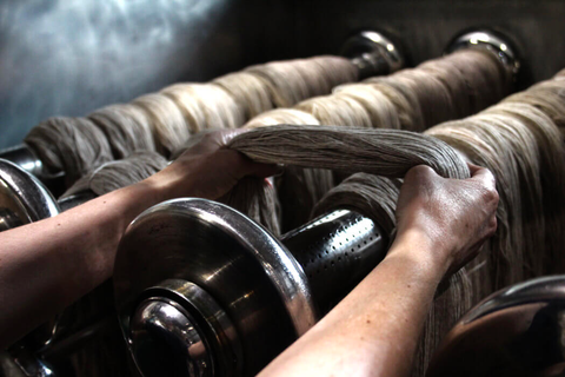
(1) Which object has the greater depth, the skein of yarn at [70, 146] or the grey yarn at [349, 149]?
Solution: skein of yarn
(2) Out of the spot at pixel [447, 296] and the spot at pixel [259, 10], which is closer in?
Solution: spot at pixel [447, 296]
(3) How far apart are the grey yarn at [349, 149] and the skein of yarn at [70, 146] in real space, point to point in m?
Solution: 0.55
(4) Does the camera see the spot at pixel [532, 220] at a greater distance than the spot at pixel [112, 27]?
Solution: No
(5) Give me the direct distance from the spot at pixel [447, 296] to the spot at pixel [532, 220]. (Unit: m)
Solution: 0.30
